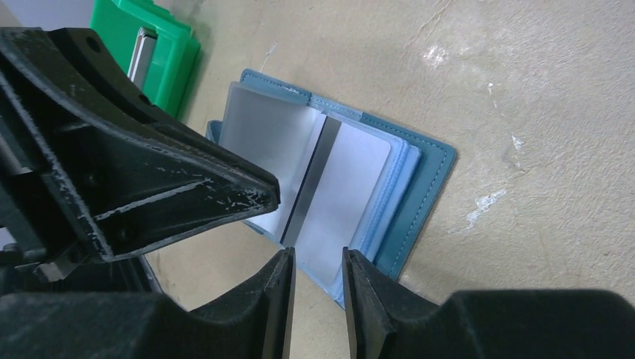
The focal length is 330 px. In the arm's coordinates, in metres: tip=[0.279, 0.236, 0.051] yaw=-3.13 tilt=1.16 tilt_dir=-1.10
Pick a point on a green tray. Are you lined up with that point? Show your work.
Green tray: at (120, 15)
Spot straight below the gripper: (358, 240)
Error right in the picture: about -0.337 m
Error up in the picture: about 0.277 m
Picture right, in the arm's axes = (cos(yaw), sin(yaw)) = (cos(-3.13), sin(-3.13)) = (-1.000, -0.012)
Picture up, in the arm's axes = (-sin(yaw), cos(yaw)) = (0.012, -1.000)
Move = error right * picture right + error up * picture up = -0.337 * (-1.000, -0.012) + 0.277 * (0.012, -1.000) = (0.340, -0.273) m
Goal = tip + move = (0.279, 0.236) + (0.340, -0.273) = (0.619, -0.037) m
Distance to move = sqrt(0.340^2 + (-0.273)^2) = 0.436 m
Lined up (within 0.02 m)? 0.436 >= 0.02, so no
